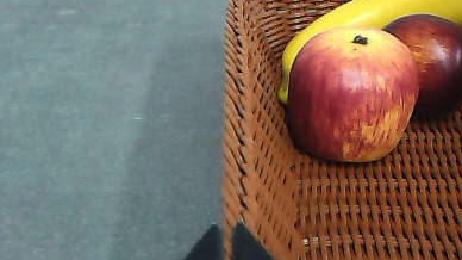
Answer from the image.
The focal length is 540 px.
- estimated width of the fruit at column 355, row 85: 0.066 meters
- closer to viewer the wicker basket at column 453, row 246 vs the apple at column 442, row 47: the wicker basket
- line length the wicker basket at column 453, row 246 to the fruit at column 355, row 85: 0.091 meters
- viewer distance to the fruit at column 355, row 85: 0.276 meters
